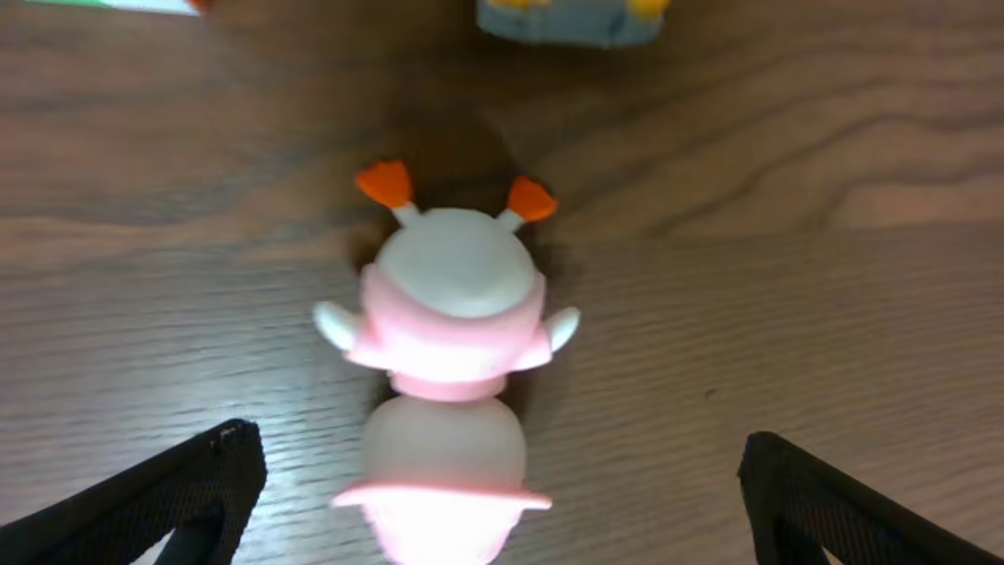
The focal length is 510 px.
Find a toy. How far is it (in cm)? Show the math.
Pixel: (447, 328)
Endpoints: (436, 399), (459, 210)
Size in pixels = sqrt((459 - 436)**2 + (399 - 210)**2) = 190 px
True size ~ 5.4 cm
Distance from the camera = focal length * true size / size in pixels = 510 * 5.4 / 190 = 14.5 cm
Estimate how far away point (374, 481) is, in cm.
13.4
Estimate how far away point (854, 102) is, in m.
0.195
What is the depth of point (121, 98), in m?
0.152
